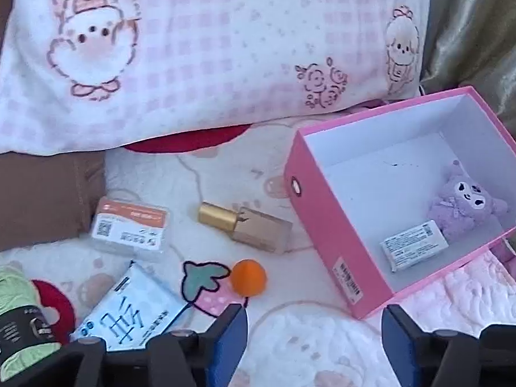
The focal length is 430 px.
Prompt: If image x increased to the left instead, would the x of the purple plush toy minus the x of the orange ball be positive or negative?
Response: Negative

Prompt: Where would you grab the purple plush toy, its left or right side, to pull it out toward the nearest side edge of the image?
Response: Right

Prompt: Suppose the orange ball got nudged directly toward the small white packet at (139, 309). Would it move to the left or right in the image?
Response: Left

